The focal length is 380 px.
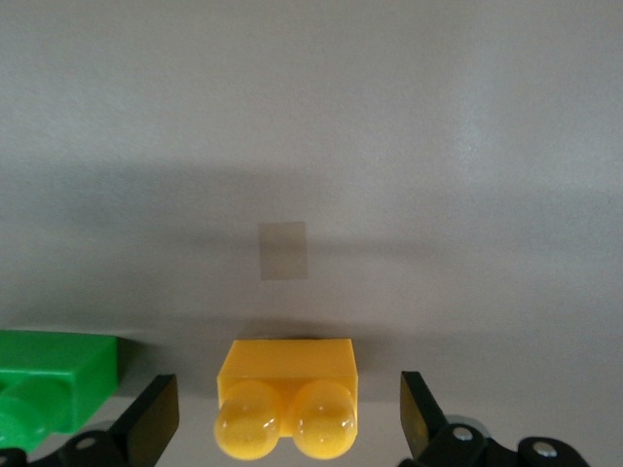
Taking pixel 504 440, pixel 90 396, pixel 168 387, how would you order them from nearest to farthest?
pixel 168 387
pixel 90 396
pixel 504 440

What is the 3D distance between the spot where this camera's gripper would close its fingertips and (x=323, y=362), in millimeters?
22

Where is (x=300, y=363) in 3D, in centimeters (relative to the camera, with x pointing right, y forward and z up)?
(-0.7, 17.9, -6.0)

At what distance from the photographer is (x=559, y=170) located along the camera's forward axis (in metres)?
0.19

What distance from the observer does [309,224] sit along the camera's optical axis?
7.59 inches

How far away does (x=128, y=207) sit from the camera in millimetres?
190

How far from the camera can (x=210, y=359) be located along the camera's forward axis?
0.669ft

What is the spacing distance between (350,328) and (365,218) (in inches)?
2.35

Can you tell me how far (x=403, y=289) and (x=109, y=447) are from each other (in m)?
0.14

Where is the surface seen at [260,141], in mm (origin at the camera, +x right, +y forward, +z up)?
(-27, 186, 47)

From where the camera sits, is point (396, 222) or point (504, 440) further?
point (504, 440)

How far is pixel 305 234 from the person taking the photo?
0.19m

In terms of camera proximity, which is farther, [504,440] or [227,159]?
[504,440]

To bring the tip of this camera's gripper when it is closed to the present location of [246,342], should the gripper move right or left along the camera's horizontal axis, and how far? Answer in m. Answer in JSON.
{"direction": "left", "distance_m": 0.025}

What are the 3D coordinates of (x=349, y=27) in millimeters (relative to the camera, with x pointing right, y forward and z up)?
(17, 178, 100)

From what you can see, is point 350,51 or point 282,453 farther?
point 282,453

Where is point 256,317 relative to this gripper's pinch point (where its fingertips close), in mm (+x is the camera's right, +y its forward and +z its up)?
(-21, 36, 20)

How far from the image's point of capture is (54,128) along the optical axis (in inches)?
7.20

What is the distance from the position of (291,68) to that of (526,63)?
11.4 centimetres

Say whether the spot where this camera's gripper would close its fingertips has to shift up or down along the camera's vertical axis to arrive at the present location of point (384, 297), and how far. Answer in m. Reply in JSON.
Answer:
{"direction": "up", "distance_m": 0.031}

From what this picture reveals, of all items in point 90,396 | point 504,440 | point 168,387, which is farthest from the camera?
point 504,440

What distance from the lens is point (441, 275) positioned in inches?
7.80

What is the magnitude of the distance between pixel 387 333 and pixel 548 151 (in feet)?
0.41

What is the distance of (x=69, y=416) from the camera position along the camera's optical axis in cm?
16.5

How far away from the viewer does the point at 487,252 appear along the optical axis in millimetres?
196

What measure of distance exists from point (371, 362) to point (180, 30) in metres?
0.19

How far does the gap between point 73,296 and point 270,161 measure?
0.13 m
